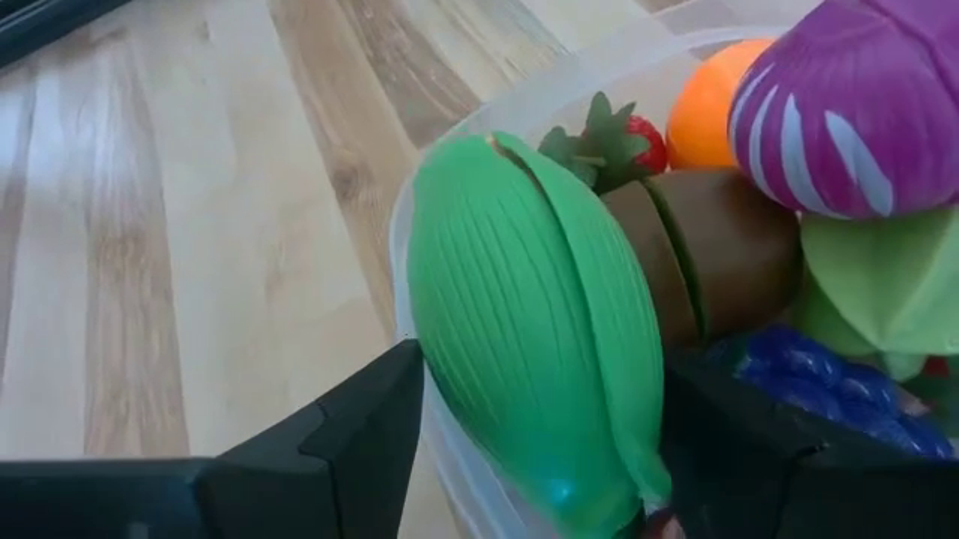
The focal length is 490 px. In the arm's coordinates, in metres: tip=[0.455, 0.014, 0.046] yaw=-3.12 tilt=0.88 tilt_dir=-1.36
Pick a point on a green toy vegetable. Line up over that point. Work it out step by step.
Green toy vegetable: pixel (534, 315)
Going straight down, the gripper lands at: (528, 355)
Gap right in the picture: about 0.005 m
Gap up in the picture: about -0.002 m
Picture right, in the arm's axes = (cos(yaw), sin(yaw)) = (cos(-3.12), sin(-3.12)) = (-1.000, -0.022)
Picture up, in the arm's axes = (-sin(yaw), cos(yaw)) = (0.022, -1.000)
Move = gap right * picture right + gap up * picture up = 0.005 * (-1.000, -0.022) + (-0.002) * (0.022, -1.000) = (-0.005, 0.002) m
Target = tip + move = (0.455, 0.014) + (-0.005, 0.002) = (0.450, 0.016) m
Length of the move = sqrt((-0.005)^2 + 0.002^2) = 0.005 m
Lined up before moving (within 0.02 m)? 0.005 < 0.02, so yes
